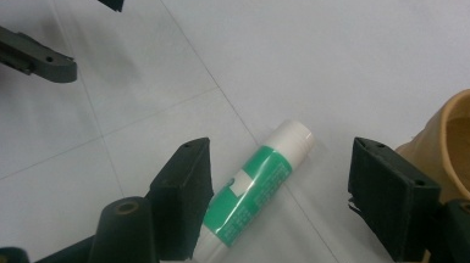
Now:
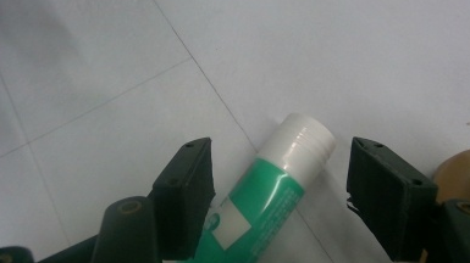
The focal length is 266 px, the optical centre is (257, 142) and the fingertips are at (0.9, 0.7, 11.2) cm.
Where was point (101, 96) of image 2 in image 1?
[154, 109]
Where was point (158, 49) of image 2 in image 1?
[195, 80]
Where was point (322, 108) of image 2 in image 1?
[308, 123]
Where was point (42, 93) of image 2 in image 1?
[114, 104]
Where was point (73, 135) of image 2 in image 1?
[133, 133]
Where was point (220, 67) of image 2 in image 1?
[237, 93]
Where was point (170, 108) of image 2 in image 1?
[201, 119]
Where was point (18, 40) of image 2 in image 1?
[100, 68]
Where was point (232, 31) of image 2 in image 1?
[247, 71]
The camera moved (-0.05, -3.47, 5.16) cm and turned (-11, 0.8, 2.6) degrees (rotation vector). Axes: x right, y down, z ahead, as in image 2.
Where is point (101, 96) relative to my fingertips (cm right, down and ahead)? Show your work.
Match in image 1: (154, 109)
Lens distortion: small
Without the rotation = (154, 109) rotated by (11, -0.8, -2.6) degrees = (143, 60)
Parallax in x = 143 - 101 = 42 px
Pixels from centre = 143 - 257 = -114 px
Depth = (focal length * move right - pixels from centre * move ahead) / parallax = (266 * (-0.05) - (-114) * 5.16) / 42 = (-13.3 - (-588.24)) / 42 = 574.94 / 42 = 13.7 cm
Right of the camera = (x - centre x) * depth / focal length = (101 - 257) * 13.7 / 266 = -8.0 cm
Down from the camera = (y - centre y) * depth / focal length = (96 - 142) * 13.7 / 266 = -2.4 cm
Offset = (right, down, depth) - fingertips = (-8.0, -2.4, 13.7) - (0.9, 0.7, 11.2) = (-8.9, -3.1, 2.5) cm
Would the fingertips close on that exact spot? no
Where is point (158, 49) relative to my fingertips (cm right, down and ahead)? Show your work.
Match in image 1: (195, 80)
Lens distortion: small
Without the rotation = (195, 80) rotated by (11, -0.8, -2.6) degrees = (183, 26)
Parallax in x = 183 - 158 = 25 px
Pixels from centre = 183 - 257 = -74 px
Depth = (focal length * move right - pixels from centre * move ahead) / parallax = (266 * (-0.05) - (-74) * 5.16) / 25 = (-13.3 - (-381.84)) / 25 = 368.54 / 25 = 14.7 cm
Right of the camera = (x - centre x) * depth / focal length = (158 - 257) * 14.7 / 266 = -5.5 cm
Down from the camera = (y - centre y) * depth / focal length = (49 - 142) * 14.7 / 266 = -5.1 cm
Offset = (right, down, depth) - fingertips = (-5.5, -5.1, 14.7) - (0.9, 0.7, 11.2) = (-6.4, -5.8, 3.5) cm
Would the fingertips close on that exact spot? no
